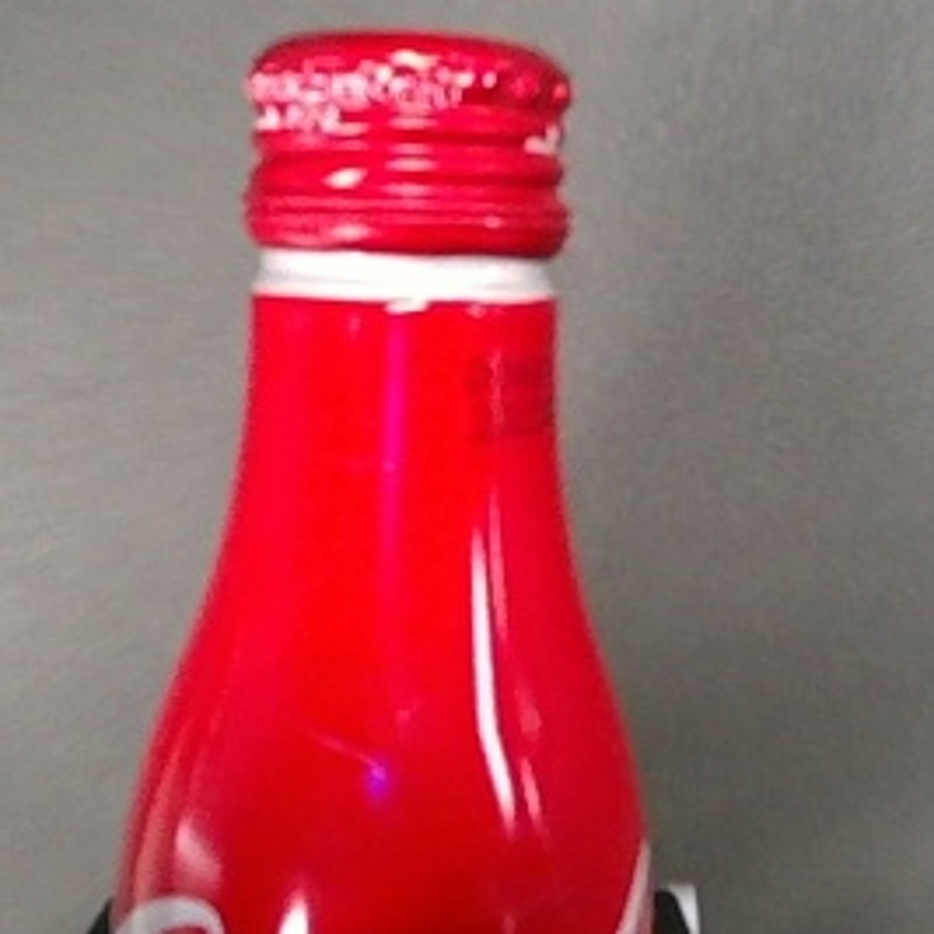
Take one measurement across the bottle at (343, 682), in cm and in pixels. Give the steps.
Physical size ≈ 3.9 cm
Edge pixels: (173, 682), (606, 682)
Apparent size = 606 - 173 = 433 px
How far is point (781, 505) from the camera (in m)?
0.190
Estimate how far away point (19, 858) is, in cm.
20.6
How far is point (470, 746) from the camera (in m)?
0.112
